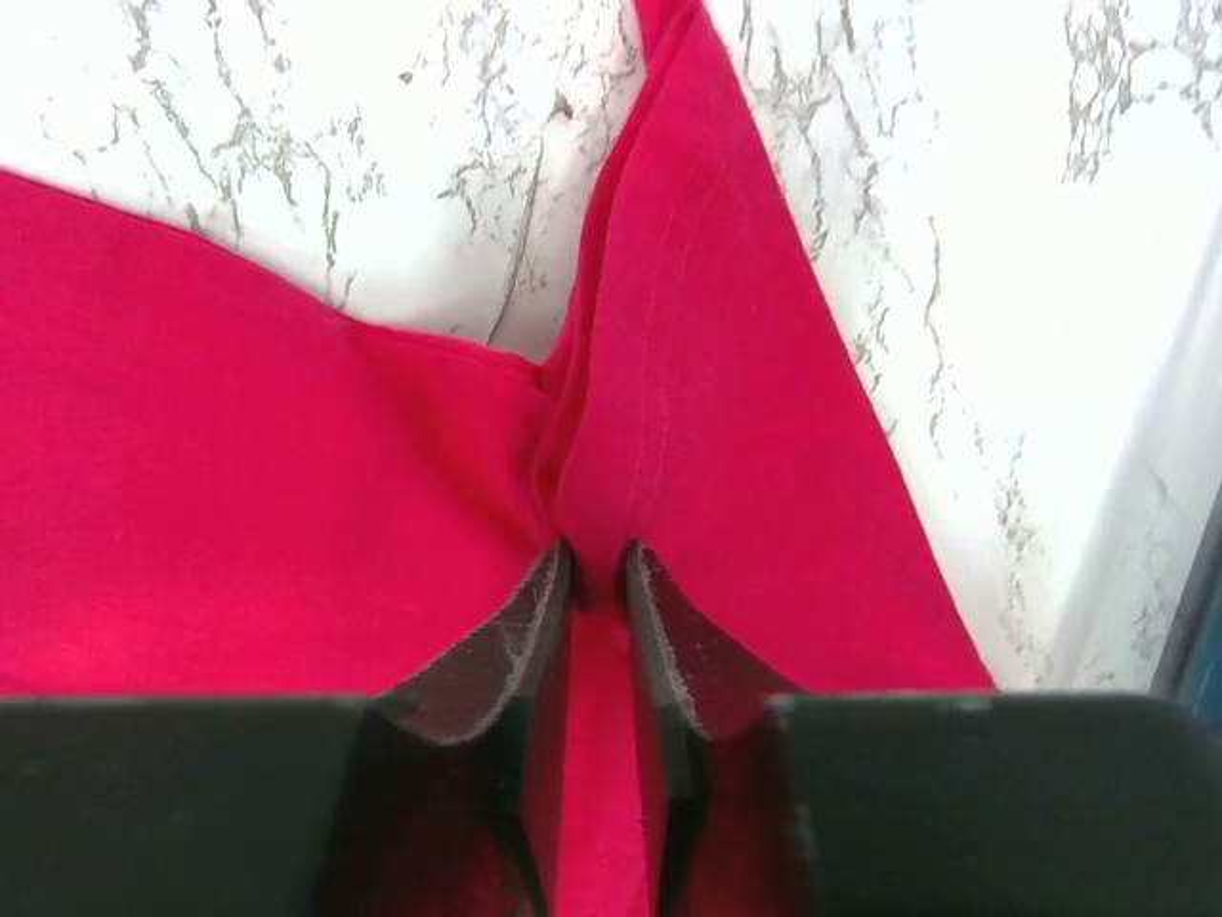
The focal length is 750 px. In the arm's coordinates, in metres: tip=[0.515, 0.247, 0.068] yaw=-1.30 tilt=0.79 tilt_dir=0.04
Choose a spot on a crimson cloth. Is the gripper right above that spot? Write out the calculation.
Crimson cloth: pixel (270, 495)
Spot straight below the gripper: (576, 542)
Gap right in the image ≈ -0.069 m
Gap up in the image ≈ 0.010 m
Image right, in the arm's axes = (cos(yaw), sin(yaw)) = (cos(-1.30), sin(-1.30)) = (0.267, -0.964)
Image up, in the arm's axes = (-sin(yaw), cos(yaw)) = (0.964, 0.267)
Move = gap right * image right + gap up * image up = -0.069 * (0.267, -0.964) + 0.010 * (0.964, 0.267) = (-0.009, 0.069) m
New position = tip + move = (0.515, 0.247) + (-0.009, 0.069) = (0.506, 0.316) m
Length of the move = sqrt((-0.009)^2 + 0.069^2) = 0.070 m
Lined up (within 0.02 m)? 0.070 >= 0.02, so no
